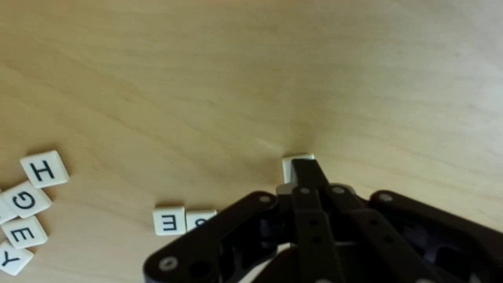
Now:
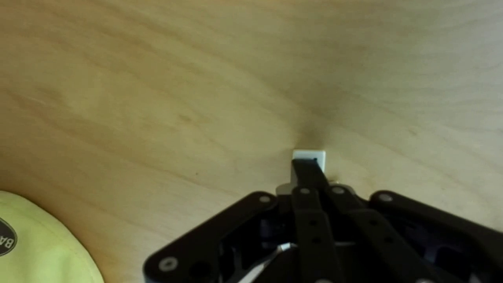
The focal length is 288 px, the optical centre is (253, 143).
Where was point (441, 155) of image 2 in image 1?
[161, 126]
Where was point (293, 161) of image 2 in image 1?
on the gripper
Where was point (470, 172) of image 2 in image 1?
[194, 145]
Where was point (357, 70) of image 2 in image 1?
[49, 22]
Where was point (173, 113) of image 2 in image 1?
out of view
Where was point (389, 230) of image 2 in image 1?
on the gripper
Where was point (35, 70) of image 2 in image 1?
out of view
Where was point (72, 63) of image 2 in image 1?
out of view
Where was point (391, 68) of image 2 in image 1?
[87, 24]
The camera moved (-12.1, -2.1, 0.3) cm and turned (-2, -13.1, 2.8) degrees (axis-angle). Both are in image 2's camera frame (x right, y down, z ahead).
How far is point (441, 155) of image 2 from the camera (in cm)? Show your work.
Match in image 1: (161, 126)
Lens distortion: small
With the camera's turn undone = (161, 126) rotated by (2, 13.1, -2.8) degrees = (229, 120)
Shift in x = 229 - 441 = -212 px
Pixels from centre = 229 - 253 = -24 px
Depth = (focal length × move right - pixels from centre × move ahead) / shift = (288 × (-12.1) - (-24) × 0.3) / (-212) = (-3484.8 - (-7.2)) / (-212) = -3477.6 / (-212) = 16.4 cm
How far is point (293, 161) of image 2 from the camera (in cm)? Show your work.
Match in image 1: it moves with the camera, so can't triangulate
Estimated depth ≈ 16.6 cm
